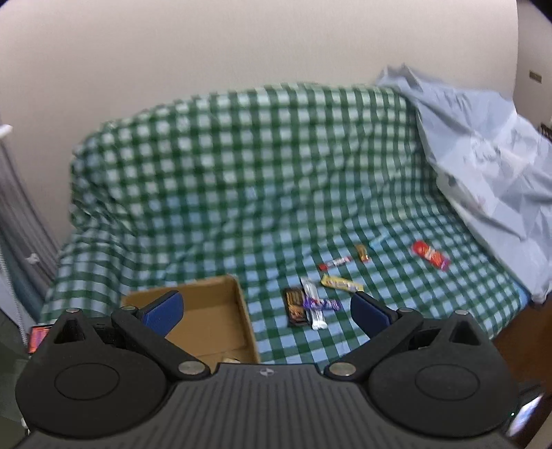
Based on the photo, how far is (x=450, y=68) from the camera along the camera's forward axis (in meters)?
0.814

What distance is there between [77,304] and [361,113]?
3.252 feet

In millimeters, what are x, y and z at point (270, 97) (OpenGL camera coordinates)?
(5, 393, -686)

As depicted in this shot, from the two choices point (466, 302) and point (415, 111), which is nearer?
point (466, 302)

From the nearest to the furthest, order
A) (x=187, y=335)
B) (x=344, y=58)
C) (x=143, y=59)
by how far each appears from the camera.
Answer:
(x=187, y=335), (x=143, y=59), (x=344, y=58)

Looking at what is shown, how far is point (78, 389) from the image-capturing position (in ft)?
0.131

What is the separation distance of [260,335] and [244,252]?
0.265 metres

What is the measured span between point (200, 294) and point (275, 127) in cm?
50.8

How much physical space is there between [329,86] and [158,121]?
563 millimetres

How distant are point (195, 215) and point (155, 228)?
0.446 ft

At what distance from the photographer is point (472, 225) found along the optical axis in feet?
2.449

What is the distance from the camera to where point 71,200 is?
0.726m

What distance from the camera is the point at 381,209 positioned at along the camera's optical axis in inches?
34.31

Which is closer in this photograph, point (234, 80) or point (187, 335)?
point (187, 335)

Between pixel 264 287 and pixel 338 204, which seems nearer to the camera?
pixel 264 287

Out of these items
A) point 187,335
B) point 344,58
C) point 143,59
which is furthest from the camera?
point 344,58

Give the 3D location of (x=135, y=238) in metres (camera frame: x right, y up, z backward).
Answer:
(-0.420, -0.023, -0.732)

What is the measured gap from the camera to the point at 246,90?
69.6 cm

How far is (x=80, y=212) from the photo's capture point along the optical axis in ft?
2.379

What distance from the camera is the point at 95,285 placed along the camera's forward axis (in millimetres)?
538

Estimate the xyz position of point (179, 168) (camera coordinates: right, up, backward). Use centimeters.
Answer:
(-26.1, 18.3, -70.5)

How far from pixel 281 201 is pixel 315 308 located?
331 millimetres

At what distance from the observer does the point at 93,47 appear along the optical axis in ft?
1.728
